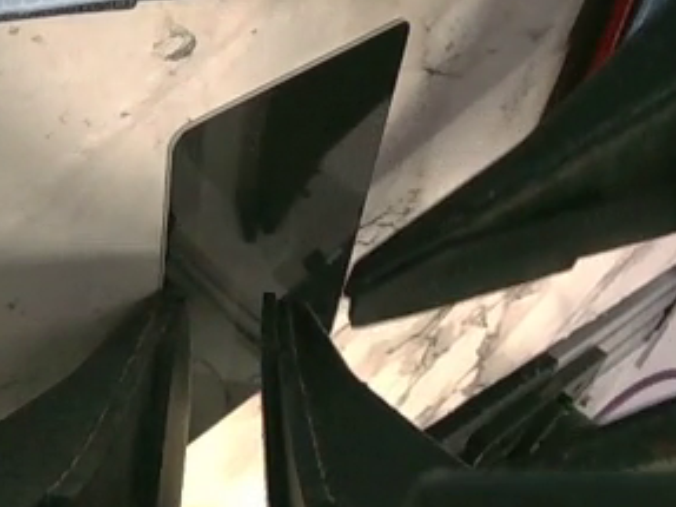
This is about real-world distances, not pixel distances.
The distance separating pixel (411, 465) and pixel (594, 104) is roughly 93 mm.
The distance separating pixel (281, 253) and pixel (279, 409) is roughly 76 mm.
The distance separating pixel (8, 387) and pixel (187, 215) is roughly 36 mm.
The distance between the camera and pixel (411, 465) comes out to 82 mm.
